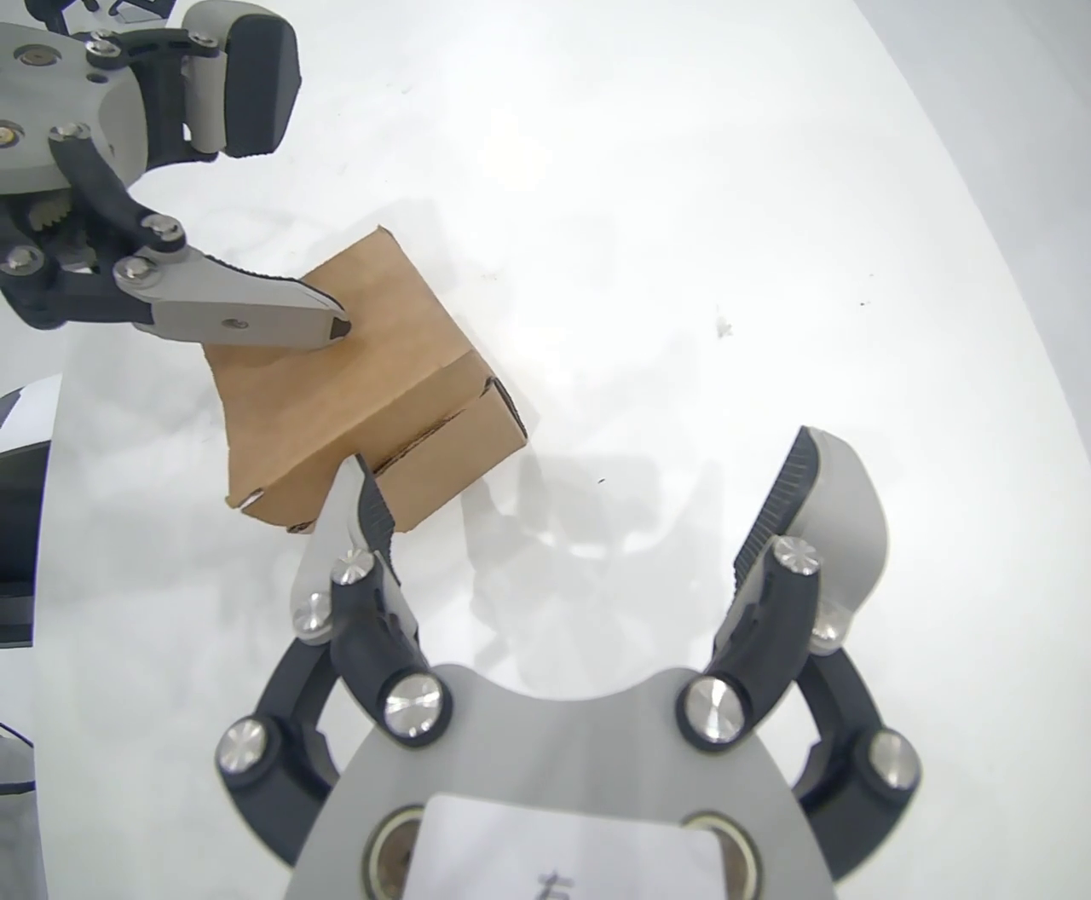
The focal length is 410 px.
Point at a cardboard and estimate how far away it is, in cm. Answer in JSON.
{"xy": [406, 395], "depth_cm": 12.0}
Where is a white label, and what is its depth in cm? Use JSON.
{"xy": [475, 848], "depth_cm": 4.3}
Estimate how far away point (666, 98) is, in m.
0.262
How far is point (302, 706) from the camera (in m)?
0.068
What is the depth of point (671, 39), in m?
0.276
